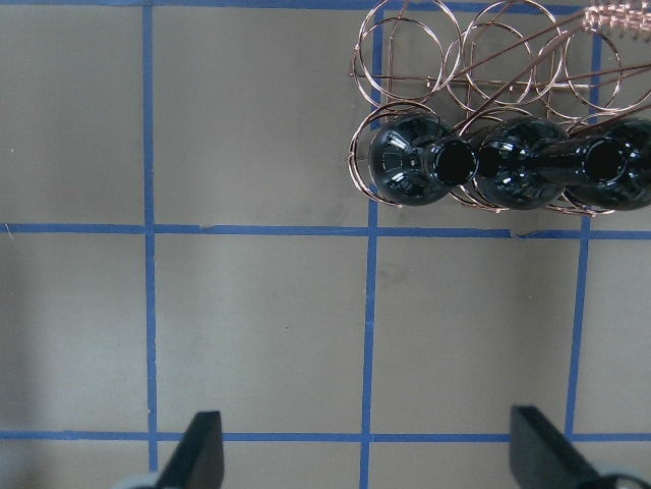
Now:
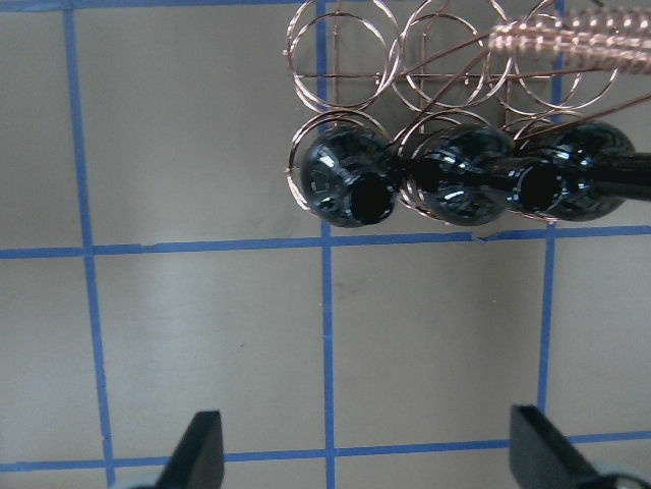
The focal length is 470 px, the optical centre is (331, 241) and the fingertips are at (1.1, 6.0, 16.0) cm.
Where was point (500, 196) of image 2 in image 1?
[565, 173]
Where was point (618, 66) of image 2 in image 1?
out of view
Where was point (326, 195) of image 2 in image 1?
[398, 171]
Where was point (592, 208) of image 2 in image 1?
[636, 198]
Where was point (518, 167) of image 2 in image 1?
[584, 144]
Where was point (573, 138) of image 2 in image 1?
[620, 133]
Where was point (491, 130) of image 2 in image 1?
[546, 121]
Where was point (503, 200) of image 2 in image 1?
[566, 177]
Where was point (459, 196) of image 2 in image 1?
[515, 180]
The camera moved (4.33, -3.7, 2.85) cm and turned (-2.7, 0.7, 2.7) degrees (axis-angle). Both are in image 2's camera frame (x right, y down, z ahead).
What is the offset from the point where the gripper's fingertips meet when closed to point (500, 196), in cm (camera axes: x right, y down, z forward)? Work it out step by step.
Same point in image 1: (565, 173)
Lens distortion: small
Corrected for the turn = (565, 173) rotated by (2.7, -0.7, -2.7) degrees = (556, 140)
Disparity in x = 556 - 500 = 56 px
Pixels from centre = 556 - 331 = 225 px
Depth = (focal length * move right - pixels from centre * move ahead) / disparity = (470 * 4.33 - 225 * 2.85) / 56 = (2035.1 - 641.25) / 56 = 1393.85 / 56 = 24.9 cm
Right of the camera = (x - centre x) * depth / focal length = (500 - 331) * 24.9 / 470 = 9.0 cm
Down from the camera = (y - centre y) * depth / focal length = (196 - 241) * 24.9 / 470 = -2.4 cm
From the fingertips = (right, down, depth) - fingertips = (9.0, -2.4, 24.9) - (1.1, 6.0, 16.0) = (7.9, -8.4, 8.9) cm
Between the fingers? no
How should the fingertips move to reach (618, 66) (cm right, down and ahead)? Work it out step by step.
Same point in image 1: out of view, so can't triangulate
Depth ≈ 16.6 cm
Right of the camera = (x - centre x) * depth / focal length = (618 - 331) * 16.6 / 470 = 10.1 cm
Down from the camera = (y - centre y) * depth / focal length = (66 - 241) * 16.6 / 470 = -6.2 cm
From the fingertips = (right, down, depth) - fingertips = (10.1, -6.2, 16.6) - (1.1, 6.0, 16.0) = (9.0, -12.2, 0.6) cm
Between the fingers? no
